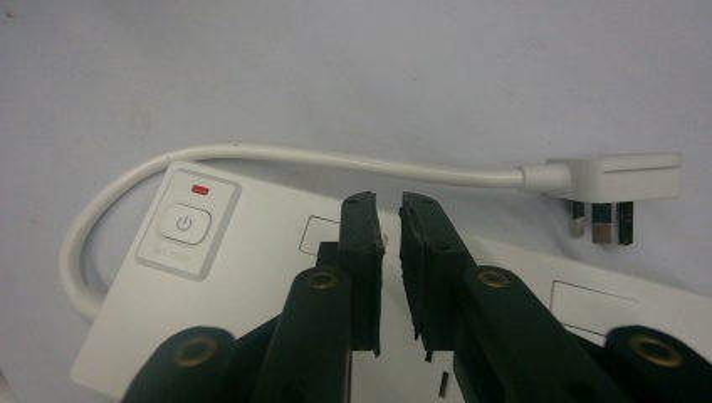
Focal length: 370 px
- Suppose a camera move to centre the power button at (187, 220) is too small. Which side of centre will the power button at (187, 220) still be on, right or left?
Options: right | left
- left
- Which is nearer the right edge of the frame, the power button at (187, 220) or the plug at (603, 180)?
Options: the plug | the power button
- the plug
